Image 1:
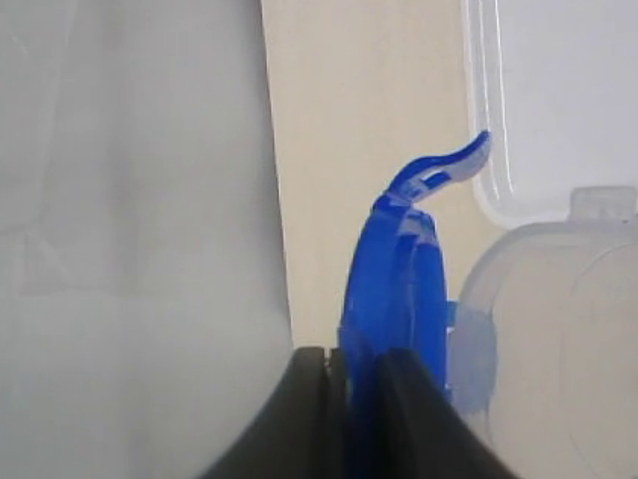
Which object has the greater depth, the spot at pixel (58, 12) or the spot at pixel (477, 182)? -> spot at pixel (58, 12)
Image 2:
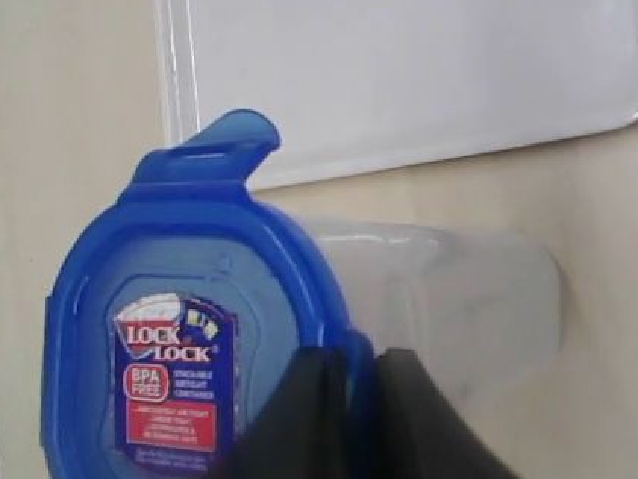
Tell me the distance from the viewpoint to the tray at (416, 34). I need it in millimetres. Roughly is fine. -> 311
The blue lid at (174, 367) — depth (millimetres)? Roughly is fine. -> 145
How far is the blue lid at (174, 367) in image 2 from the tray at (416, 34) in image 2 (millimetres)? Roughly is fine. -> 211
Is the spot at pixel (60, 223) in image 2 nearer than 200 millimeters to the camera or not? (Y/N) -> N
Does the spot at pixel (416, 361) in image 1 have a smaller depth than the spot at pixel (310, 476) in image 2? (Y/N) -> N
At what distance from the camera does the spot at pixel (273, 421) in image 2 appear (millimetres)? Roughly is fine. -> 92
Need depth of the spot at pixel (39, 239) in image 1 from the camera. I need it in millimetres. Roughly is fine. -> 481
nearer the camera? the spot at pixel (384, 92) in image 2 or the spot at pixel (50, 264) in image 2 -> spot at pixel (384, 92) in image 2
